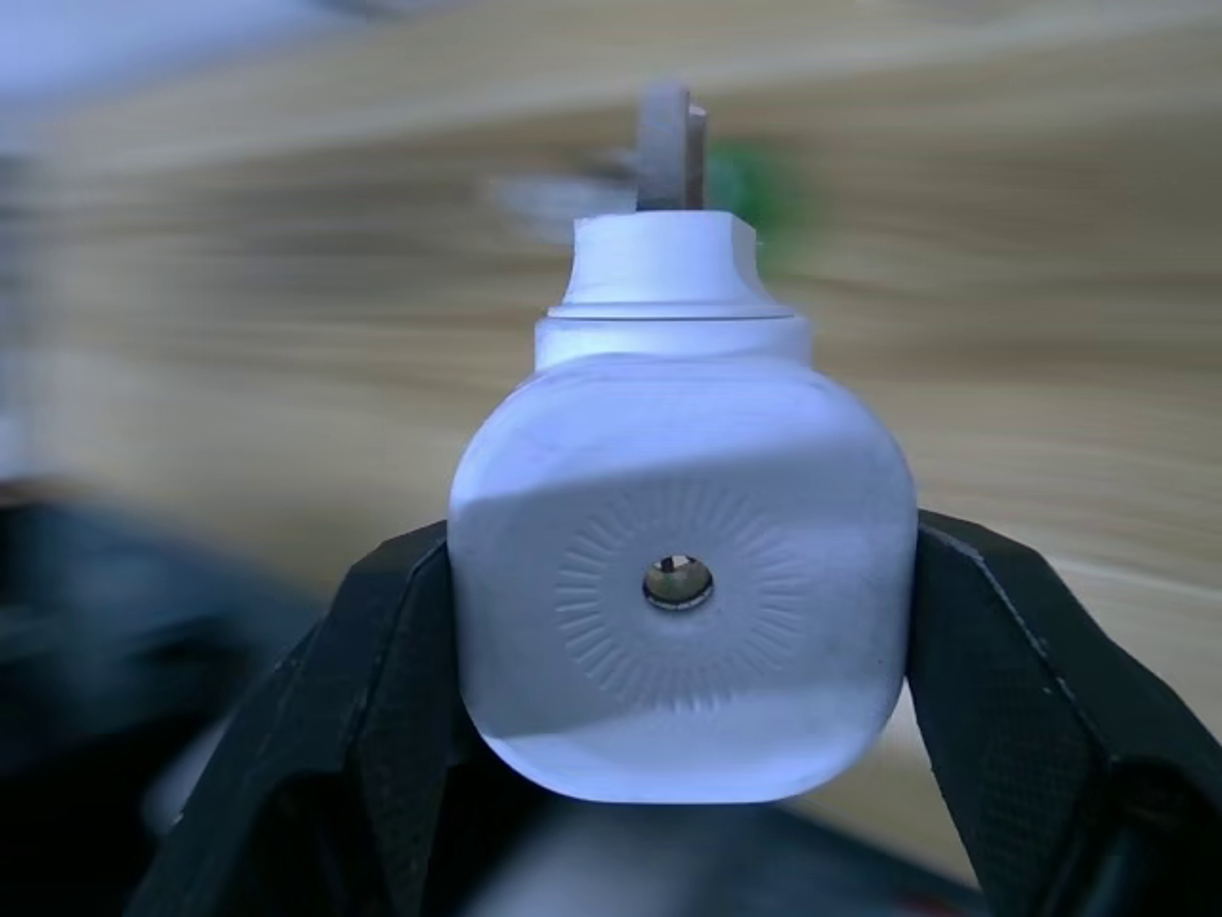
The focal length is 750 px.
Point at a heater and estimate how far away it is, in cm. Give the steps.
Position in the image: (682, 606)
Edges: (682, 90), (682, 801)
Size in pixels = 801 − 90 = 711 px
Real size ≈ 9.1 cm
Distance from the camera = focal length × real size / size in pixels = 750 × 9.1 / 711 = 9.6 cm
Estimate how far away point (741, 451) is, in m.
0.084
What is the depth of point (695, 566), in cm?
9.2
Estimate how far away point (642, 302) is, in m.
0.087
